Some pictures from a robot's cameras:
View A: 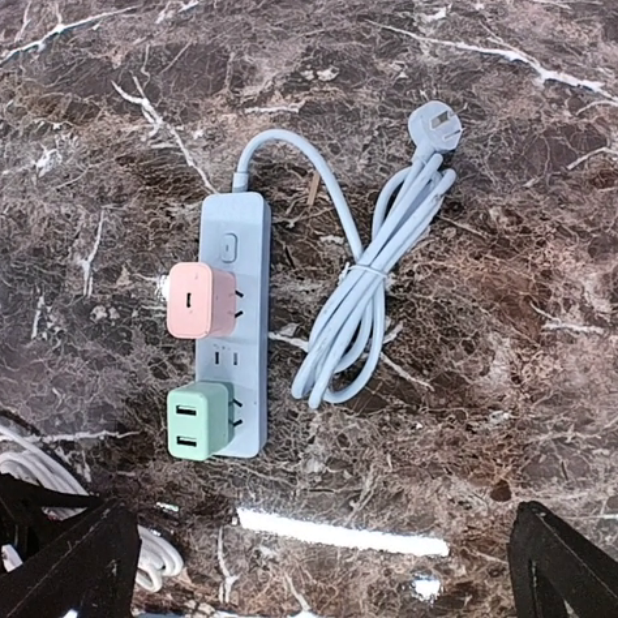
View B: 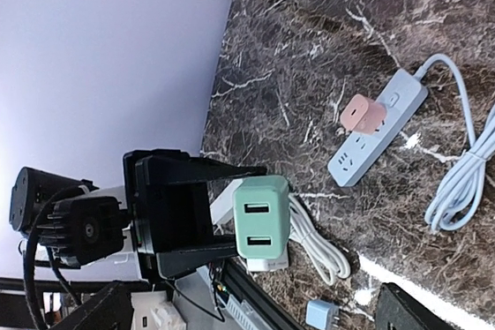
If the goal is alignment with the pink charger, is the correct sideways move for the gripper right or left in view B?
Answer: Right
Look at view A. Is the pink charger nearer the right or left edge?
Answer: Left
